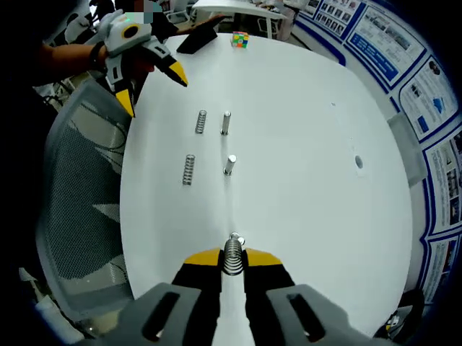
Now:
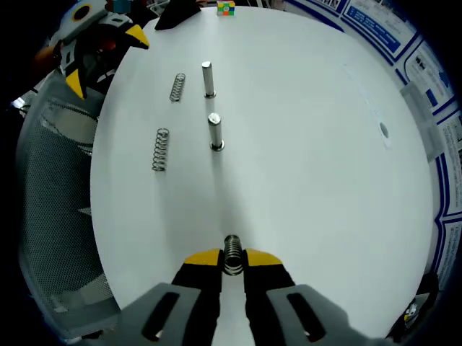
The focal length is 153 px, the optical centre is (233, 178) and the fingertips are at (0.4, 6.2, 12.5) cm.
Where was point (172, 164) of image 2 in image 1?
[196, 181]
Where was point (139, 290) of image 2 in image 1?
[154, 276]
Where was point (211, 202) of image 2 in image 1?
[222, 214]
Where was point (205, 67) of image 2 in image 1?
[226, 116]
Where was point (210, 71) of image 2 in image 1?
[228, 118]
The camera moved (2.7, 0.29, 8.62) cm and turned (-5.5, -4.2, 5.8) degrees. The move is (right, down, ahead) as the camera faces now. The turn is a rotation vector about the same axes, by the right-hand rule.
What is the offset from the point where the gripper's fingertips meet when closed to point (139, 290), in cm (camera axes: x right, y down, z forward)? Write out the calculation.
Match in image 1: (154, 276)
Lens distortion: too large to triangulate
Depth by eye ≈ 13.3 cm
Right of the camera ≈ -12.6 cm
Down from the camera ≈ 14.9 cm
From the fingertips = (right, down, depth) - fingertips = (-12.6, 14.9, 13.3) - (0.4, 6.2, 12.5) = (-13.0, 8.7, 0.8) cm
Between the fingers? no
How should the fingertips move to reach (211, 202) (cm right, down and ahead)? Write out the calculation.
Match in image 1: (222, 214)
Lens distortion: small
With the camera's turn undone = (222, 214) rotated by (5.5, 4.2, -5.8) degrees = (236, 199)
Disparity in x = 236 - 211 = 25 px
Pixels from centre = 236 - 233 = 3 px
Depth = (focal length × move right - pixels from centre × move ahead) / disparity = (153 × 2.7 - 3 × 8.62) / 25 = (413.1 - 25.86) / 25 = 387.24 / 25 = 15.5 cm
Right of the camera = (x - centre x) × depth / focal length = (211 - 233) × 15.5 / 153 = -2.2 cm
Down from the camera = (y - centre y) × depth / focal length = (202 - 178) × 15.5 / 153 = 2.4 cm
From the fingertips = (right, down, depth) - fingertips = (-2.2, 2.4, 15.5) - (0.4, 6.2, 12.5) = (-2.6, -3.8, 3.0) cm
Between the fingers? no
